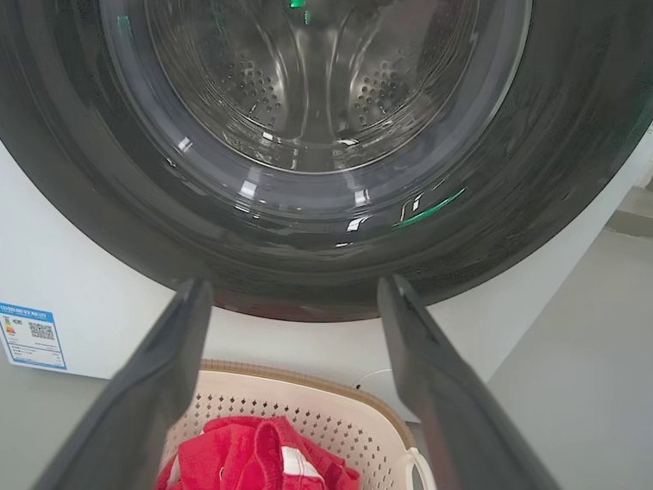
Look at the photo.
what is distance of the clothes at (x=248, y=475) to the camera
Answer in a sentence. The clothes at (x=248, y=475) sits 15.4 inches from the camera.
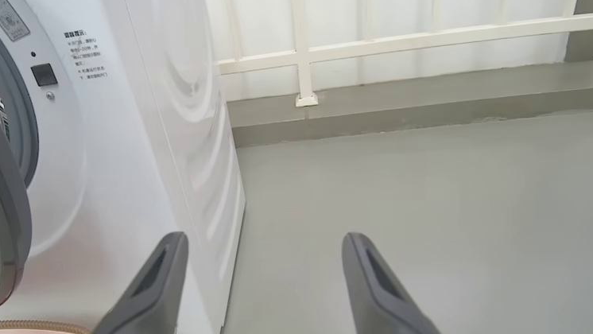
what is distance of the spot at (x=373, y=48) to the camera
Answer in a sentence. The spot at (x=373, y=48) sits 52.8 inches from the camera.
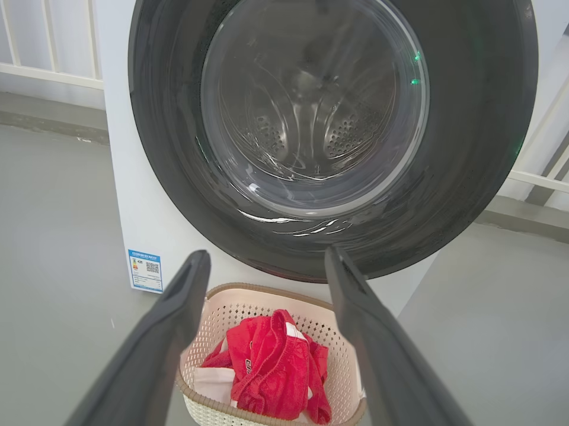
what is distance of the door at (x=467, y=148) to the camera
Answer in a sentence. The door at (x=467, y=148) sits 15.3 inches from the camera.
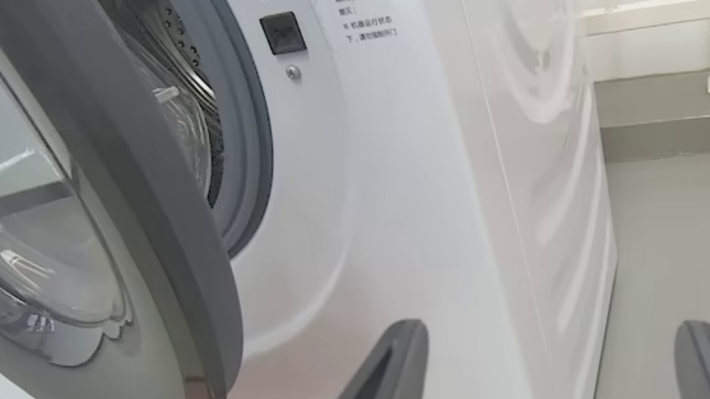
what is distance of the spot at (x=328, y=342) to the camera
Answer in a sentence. The spot at (x=328, y=342) sits 19.6 inches from the camera.
